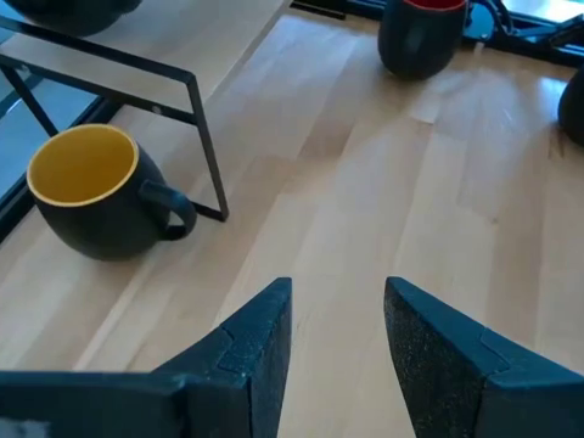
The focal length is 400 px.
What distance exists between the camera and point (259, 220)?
16.49 inches

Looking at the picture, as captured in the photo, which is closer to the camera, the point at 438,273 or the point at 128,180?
the point at 128,180

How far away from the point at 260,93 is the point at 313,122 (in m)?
0.09

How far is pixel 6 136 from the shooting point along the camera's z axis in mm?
1607

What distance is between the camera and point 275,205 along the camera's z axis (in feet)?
1.41

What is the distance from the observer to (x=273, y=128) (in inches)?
19.34

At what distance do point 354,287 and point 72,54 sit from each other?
0.32 metres

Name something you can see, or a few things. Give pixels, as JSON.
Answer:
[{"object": "yellow mug", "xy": [90, 192]}]

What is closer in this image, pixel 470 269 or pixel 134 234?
pixel 134 234

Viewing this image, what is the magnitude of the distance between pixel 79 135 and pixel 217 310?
0.20 metres

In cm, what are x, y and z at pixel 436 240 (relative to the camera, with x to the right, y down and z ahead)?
(15.1, 2.2, 40.7)

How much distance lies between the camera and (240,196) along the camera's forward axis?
0.44 m

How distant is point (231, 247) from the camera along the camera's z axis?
1.317ft

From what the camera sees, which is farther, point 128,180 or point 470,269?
point 470,269

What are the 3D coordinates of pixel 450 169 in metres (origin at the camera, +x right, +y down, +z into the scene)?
(0.187, -0.058, 0.458)

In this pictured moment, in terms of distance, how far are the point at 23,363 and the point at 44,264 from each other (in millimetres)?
95

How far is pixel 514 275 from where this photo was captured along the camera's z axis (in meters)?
0.39

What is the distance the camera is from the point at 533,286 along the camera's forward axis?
380mm
